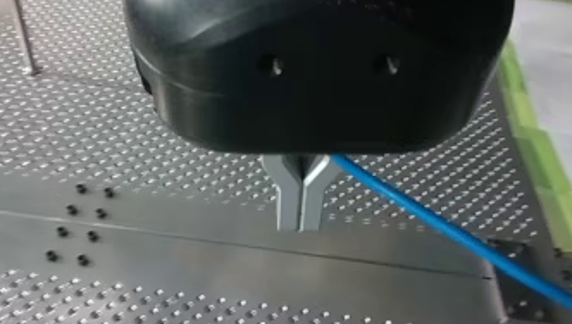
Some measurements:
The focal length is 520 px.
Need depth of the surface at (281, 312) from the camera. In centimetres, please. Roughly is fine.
about 49 cm
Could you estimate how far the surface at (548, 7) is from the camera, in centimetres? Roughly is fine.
about 104 cm
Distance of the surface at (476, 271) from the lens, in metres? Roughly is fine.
about 0.56 m
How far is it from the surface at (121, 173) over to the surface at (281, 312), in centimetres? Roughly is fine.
about 25 cm
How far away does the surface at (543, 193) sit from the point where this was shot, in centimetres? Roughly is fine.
about 66 cm
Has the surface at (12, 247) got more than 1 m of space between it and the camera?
nope
